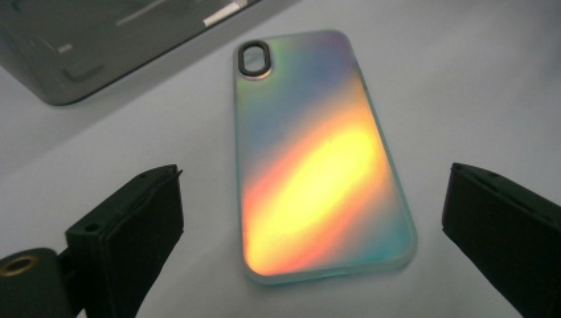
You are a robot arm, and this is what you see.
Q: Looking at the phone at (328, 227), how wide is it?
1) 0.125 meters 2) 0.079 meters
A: 2) 0.079 meters
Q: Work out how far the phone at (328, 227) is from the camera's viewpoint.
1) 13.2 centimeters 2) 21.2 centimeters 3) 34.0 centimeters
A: 1) 13.2 centimeters
